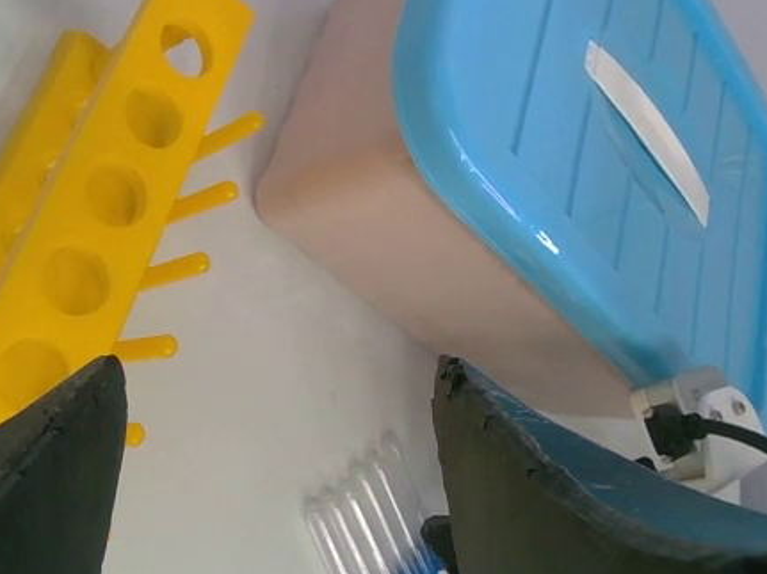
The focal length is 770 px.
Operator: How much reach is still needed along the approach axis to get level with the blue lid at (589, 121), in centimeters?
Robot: 19.2
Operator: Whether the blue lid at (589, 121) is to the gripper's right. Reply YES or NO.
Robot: YES
